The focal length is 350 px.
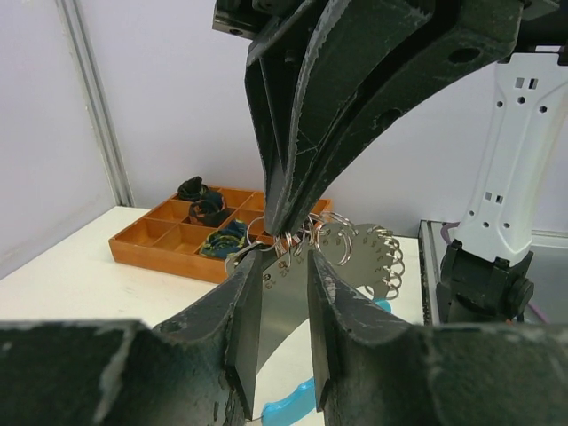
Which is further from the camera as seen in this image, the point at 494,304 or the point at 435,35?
the point at 494,304

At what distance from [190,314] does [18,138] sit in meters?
0.752

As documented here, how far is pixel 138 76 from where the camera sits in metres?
0.744

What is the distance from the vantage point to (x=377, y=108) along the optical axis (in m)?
0.113

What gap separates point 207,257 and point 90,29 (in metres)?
0.567

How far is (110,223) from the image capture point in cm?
77.4

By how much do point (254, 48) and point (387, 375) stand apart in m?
0.135

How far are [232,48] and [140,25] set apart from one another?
0.201 metres

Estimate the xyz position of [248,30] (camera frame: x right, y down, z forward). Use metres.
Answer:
(-0.017, -0.075, 0.142)

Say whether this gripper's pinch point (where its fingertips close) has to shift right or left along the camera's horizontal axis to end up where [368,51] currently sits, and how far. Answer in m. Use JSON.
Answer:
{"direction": "right", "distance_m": 0.023}

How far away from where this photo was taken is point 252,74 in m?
0.153

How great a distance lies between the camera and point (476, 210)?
352mm

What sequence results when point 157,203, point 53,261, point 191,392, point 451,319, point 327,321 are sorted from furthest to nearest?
point 157,203 > point 53,261 > point 451,319 > point 327,321 > point 191,392

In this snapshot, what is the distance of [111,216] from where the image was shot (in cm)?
80.1

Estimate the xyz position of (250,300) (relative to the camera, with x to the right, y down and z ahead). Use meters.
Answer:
(-0.011, 0.025, 0.099)

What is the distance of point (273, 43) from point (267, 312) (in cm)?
12.6

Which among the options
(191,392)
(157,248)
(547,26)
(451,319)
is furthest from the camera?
(157,248)

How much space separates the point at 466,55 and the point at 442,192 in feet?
2.147

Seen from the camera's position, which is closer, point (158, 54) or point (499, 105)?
point (499, 105)

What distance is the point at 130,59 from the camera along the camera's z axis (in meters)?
0.730

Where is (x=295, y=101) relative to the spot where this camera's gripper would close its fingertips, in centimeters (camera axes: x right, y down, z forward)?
(0.4, -5.5, -3.6)

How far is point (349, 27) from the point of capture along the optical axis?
0.270ft

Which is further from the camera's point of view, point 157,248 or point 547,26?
point 157,248

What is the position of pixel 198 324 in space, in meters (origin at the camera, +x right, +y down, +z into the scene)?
(-0.020, 0.024, 0.075)

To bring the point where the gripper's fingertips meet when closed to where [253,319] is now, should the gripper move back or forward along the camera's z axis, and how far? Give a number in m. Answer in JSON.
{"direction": "back", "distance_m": 0.046}

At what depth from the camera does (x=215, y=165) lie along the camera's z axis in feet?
2.610

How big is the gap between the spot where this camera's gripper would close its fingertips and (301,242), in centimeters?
2.3
